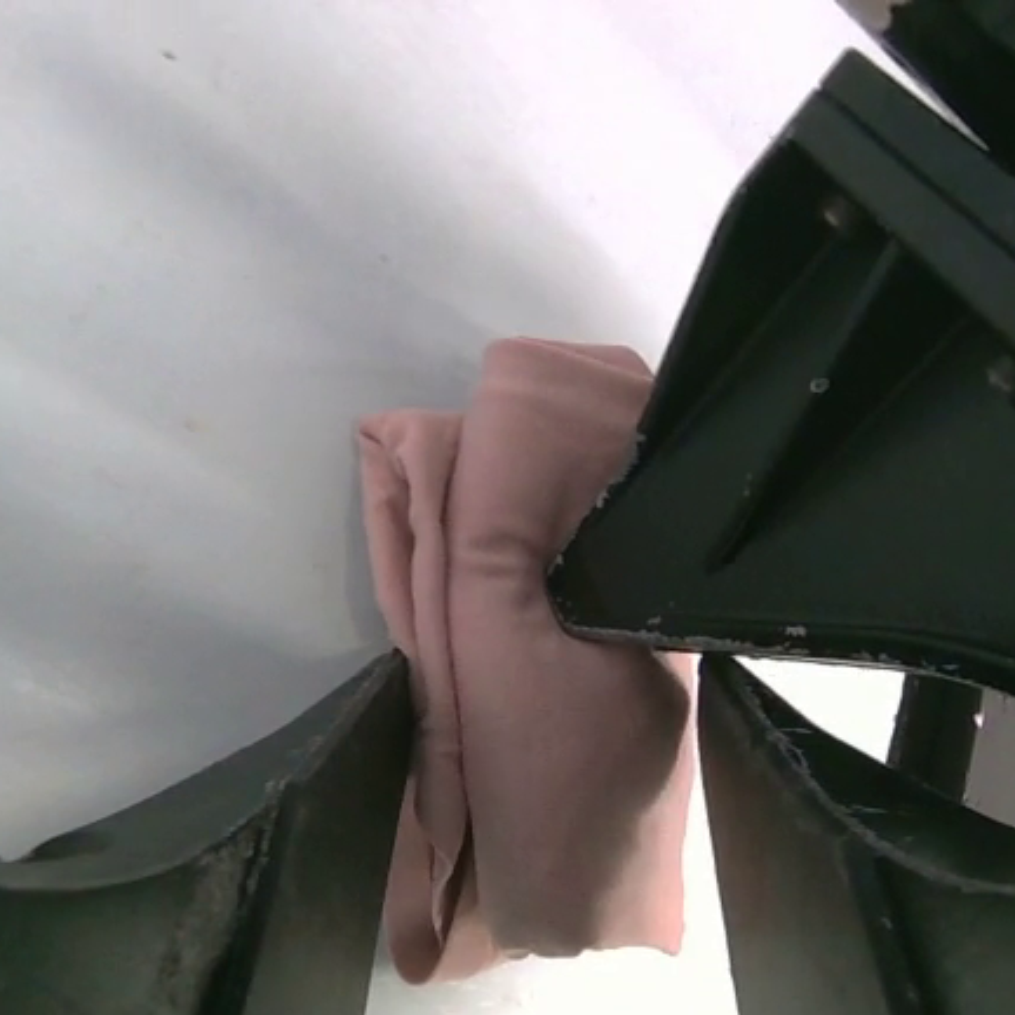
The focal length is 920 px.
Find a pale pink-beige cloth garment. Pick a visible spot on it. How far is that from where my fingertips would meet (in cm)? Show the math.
Where the fingertips would meet: at (543, 680), depth ≈ 14.9 cm
Pale pink-beige cloth garment: at (543, 811), depth ≈ 14.1 cm
Ahead = object depth - fingertip depth = 14.1 - 14.9 = -0.8 cm
Right of the fingertips ≈ 0.0 cm
Down from the fingertips ≈ 1.9 cm
Total distance = sqrt(ahead^2 + right^2 + down^2) = sqrt((-0.8)^2 + 0.0^2 + 1.9^2) = 2.1 cm
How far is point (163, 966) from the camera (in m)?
0.06
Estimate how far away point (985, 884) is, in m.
0.06
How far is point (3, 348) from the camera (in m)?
0.12
